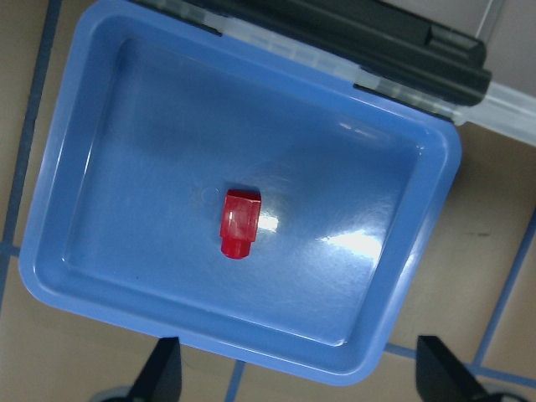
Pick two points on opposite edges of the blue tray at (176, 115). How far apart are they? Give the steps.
Real span ≈ 33.3 cm
Edges: (49, 139), (415, 267)
Apparent span = sqrt((415 - 49)^2 + (267 - 139)^2) = 388 px
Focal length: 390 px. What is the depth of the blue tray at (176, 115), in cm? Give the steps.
Distance = focal length * real span / apparent span = 390 * 33.3 / 388 = 33.5 cm
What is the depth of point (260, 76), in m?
0.335
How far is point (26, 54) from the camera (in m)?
0.327
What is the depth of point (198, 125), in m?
0.345
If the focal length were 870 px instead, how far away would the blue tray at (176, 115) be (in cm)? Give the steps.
Distance = focal length * real span / apparent span = 870 * 33.3 / 388 = 74.7 cm
